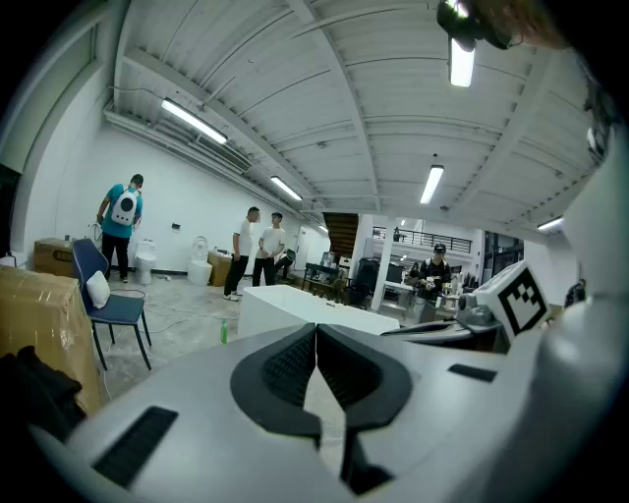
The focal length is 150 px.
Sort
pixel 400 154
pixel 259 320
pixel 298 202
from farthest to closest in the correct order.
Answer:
pixel 298 202 > pixel 400 154 > pixel 259 320

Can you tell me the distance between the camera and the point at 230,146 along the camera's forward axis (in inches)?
91.26

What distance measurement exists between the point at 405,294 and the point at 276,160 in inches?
186.18

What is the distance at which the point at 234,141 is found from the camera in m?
2.407

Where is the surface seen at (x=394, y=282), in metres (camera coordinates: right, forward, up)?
(2.321, 3.917, -0.911)

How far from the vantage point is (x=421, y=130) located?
1.429m

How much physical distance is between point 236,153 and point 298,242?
14.300 ft

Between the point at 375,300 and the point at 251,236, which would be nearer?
the point at 251,236

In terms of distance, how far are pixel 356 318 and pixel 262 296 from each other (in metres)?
1.083

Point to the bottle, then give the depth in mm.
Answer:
(224,332), 1248 mm

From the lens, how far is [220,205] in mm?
3439

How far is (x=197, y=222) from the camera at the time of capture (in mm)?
2988

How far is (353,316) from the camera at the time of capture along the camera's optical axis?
150.9 cm

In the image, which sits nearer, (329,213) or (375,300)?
(375,300)

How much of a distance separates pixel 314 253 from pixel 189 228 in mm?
5474

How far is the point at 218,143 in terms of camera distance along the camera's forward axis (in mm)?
2258

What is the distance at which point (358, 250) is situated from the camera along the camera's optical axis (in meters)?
4.653

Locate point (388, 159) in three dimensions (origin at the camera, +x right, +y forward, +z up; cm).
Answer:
(133.8, 224.6, 163.7)
